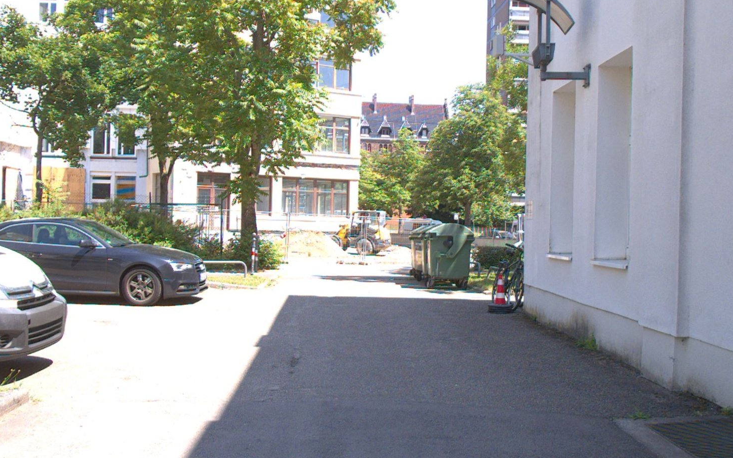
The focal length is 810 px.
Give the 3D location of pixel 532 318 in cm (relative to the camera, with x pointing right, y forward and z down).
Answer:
(260, 1271, 133)

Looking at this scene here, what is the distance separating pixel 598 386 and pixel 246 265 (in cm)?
1803

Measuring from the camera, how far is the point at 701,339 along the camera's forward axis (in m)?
7.04

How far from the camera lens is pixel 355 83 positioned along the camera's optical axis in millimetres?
56709

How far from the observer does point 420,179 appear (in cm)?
6674

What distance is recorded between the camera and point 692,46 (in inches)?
283

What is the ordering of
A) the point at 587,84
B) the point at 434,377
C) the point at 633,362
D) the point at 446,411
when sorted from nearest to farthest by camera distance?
the point at 446,411 < the point at 434,377 < the point at 633,362 < the point at 587,84

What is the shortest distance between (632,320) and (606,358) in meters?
0.53

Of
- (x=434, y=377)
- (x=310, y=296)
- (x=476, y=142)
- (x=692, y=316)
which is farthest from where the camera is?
(x=476, y=142)

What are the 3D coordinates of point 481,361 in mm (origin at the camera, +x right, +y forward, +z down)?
(1229, 8653, 1349)

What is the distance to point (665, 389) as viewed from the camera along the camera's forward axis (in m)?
7.33

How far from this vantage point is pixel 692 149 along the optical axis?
23.6ft

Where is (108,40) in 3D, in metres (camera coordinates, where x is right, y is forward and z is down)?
(-8.25, 25.81, -5.73)

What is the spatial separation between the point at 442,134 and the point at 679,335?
5905cm

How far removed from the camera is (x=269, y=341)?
10.1 meters

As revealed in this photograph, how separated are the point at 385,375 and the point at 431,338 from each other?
256 cm

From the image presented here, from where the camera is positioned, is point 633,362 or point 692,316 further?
point 633,362

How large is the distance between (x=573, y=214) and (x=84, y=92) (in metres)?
17.1

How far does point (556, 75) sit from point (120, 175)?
4933 cm

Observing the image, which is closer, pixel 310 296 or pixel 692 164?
pixel 692 164

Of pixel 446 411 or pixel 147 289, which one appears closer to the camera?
pixel 446 411

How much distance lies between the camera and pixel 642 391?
7.25m

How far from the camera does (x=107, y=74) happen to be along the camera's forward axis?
24.0 m
